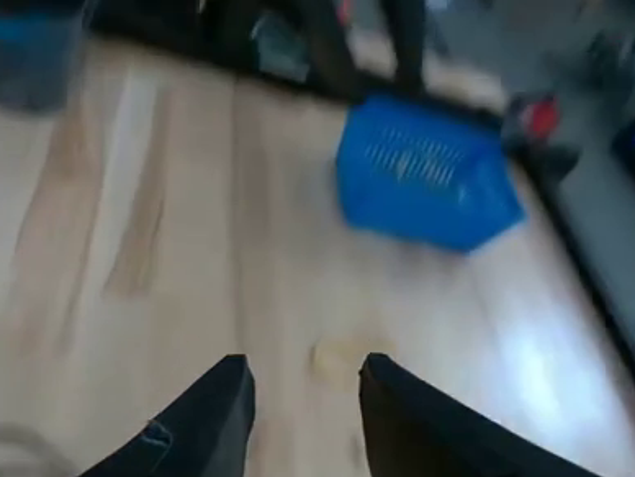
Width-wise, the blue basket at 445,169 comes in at 15.6 cm.
